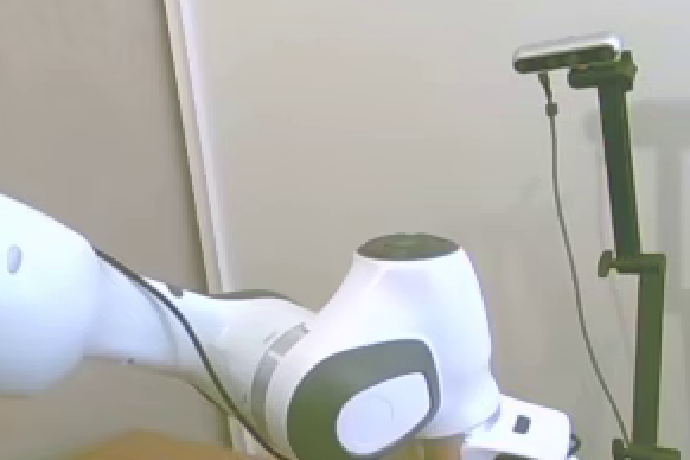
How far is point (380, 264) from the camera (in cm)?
61.6
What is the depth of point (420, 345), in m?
0.605
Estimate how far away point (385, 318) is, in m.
0.605
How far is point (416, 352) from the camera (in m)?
0.601
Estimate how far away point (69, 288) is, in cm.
48.2
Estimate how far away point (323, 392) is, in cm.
58.0
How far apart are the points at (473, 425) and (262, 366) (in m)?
0.154
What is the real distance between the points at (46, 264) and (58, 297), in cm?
1.8
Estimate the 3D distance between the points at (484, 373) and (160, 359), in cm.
22.3
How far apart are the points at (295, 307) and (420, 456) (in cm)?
13.7
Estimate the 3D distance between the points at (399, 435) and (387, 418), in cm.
1.6
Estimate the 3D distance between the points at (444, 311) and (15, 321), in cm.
28.2
